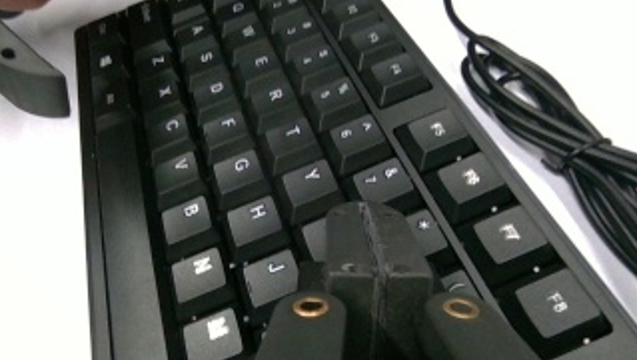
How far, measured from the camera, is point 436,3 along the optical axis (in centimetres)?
19.9

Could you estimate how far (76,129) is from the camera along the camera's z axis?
18.8cm

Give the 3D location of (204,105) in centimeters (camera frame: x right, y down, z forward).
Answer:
(-4.1, -2.7, 15.7)

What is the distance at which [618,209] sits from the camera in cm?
12.2

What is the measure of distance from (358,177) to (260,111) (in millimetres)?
45

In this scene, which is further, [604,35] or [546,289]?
[604,35]

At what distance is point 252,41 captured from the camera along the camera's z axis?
17.2 cm

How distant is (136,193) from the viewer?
0.464 feet

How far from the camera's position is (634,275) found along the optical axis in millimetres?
118

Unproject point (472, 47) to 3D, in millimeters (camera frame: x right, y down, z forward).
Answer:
(57, -49, 164)

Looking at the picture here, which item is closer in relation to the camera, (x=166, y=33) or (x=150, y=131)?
(x=150, y=131)

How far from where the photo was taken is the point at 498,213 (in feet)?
0.37

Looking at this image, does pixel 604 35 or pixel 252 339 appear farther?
pixel 604 35

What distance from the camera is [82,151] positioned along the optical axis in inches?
6.32

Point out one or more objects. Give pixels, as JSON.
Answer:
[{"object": "cable", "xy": [596, 165]}]

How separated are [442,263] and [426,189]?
0.02 metres

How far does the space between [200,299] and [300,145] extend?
55 mm

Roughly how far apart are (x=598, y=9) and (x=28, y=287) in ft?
0.79
